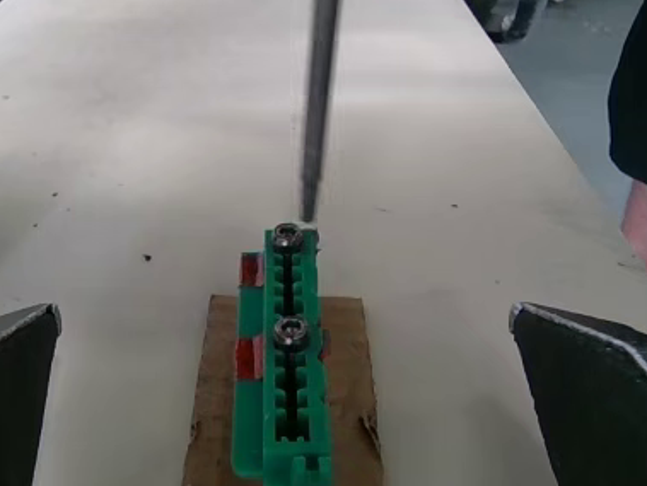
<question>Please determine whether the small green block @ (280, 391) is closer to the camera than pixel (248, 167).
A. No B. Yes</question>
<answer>B.</answer>
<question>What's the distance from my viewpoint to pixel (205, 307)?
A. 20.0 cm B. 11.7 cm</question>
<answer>B.</answer>
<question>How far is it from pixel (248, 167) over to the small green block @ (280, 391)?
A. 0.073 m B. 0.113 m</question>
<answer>A.</answer>
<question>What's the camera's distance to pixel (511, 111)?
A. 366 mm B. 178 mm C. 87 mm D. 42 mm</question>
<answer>B.</answer>
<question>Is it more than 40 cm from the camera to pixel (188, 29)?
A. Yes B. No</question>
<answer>B.</answer>
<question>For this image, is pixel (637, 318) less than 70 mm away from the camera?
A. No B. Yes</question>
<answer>A.</answer>
